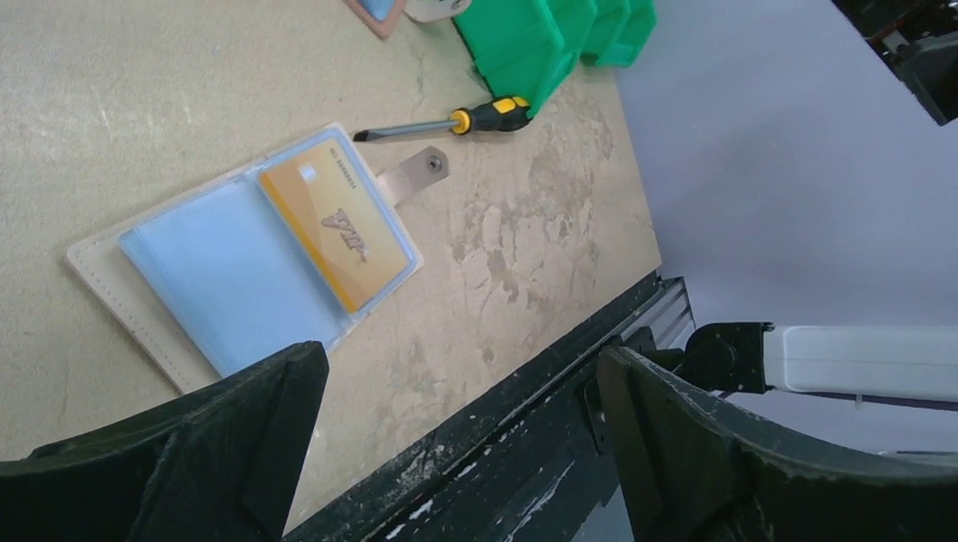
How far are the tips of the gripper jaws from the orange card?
14.7 cm
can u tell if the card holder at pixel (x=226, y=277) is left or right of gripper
left
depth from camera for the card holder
21.6 cm
